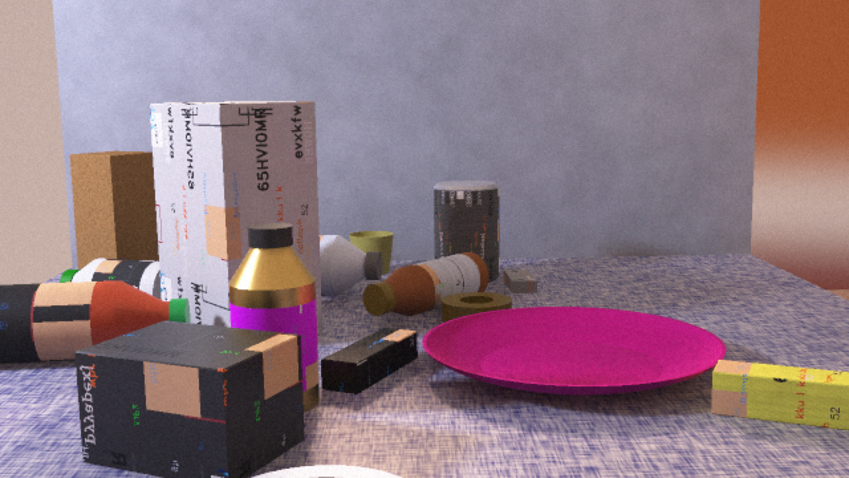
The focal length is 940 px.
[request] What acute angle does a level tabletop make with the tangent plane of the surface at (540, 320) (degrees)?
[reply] 26
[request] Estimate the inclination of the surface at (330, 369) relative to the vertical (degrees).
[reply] 0
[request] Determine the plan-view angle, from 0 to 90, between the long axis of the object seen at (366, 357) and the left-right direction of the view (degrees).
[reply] 65
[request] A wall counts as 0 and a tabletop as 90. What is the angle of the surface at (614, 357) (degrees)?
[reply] 90
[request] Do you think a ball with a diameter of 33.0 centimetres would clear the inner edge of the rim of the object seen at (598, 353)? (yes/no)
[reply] No
